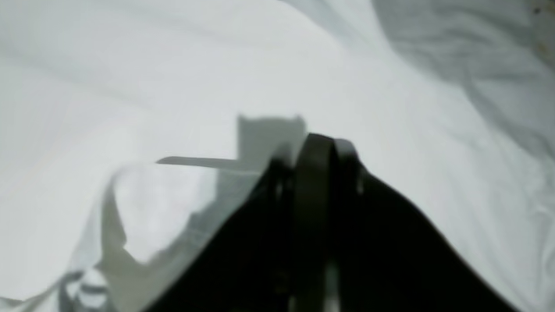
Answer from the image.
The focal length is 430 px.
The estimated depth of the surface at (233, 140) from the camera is 10.0 inches.
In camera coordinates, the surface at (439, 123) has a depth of 11.0 inches.
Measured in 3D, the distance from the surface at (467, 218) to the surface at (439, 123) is 2.6 inches.
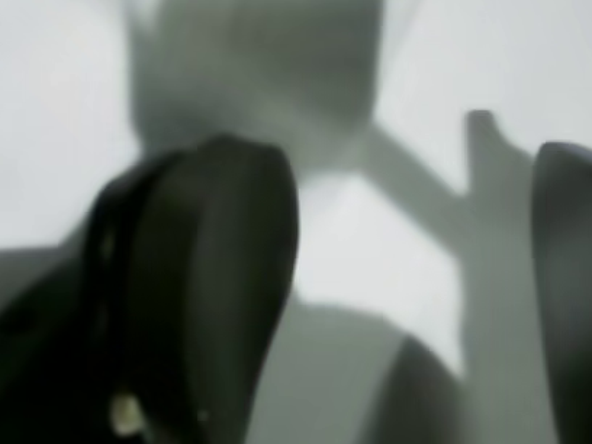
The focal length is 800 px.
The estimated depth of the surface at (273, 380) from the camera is 5.8 inches.
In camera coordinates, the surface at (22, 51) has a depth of 6.0 inches.
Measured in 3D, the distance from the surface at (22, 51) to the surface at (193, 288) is 3.4 inches.
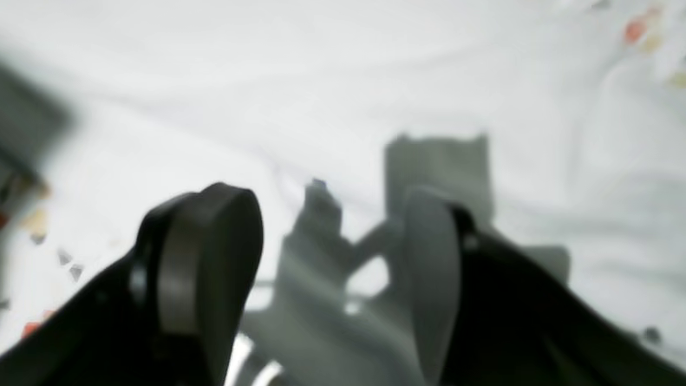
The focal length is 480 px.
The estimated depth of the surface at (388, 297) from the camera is 9.0 inches.
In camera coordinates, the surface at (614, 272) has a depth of 9.0 inches.
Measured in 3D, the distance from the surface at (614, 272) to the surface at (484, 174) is 3.0 inches.
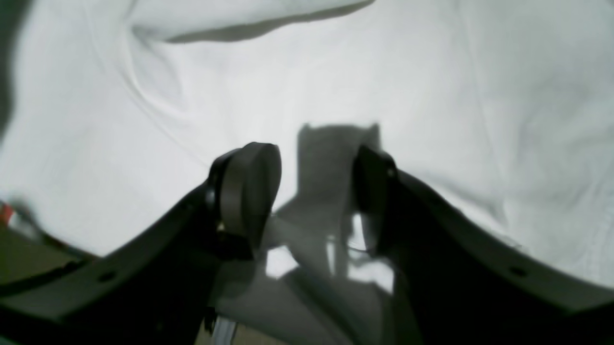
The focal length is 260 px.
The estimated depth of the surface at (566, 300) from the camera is 1.7 inches.
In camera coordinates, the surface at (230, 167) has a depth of 3.3 inches.
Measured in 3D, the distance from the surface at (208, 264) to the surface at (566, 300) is 3.3 inches.
